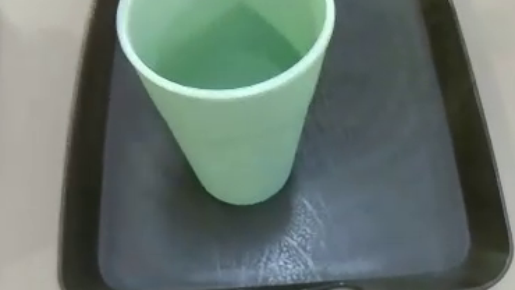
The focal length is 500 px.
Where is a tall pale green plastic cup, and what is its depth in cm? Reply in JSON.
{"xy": [226, 18], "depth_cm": 25.5}
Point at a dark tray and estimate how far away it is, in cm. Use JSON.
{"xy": [390, 214], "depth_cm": 33.8}
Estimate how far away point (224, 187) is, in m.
0.30
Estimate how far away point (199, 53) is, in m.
0.27
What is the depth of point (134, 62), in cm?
18.4
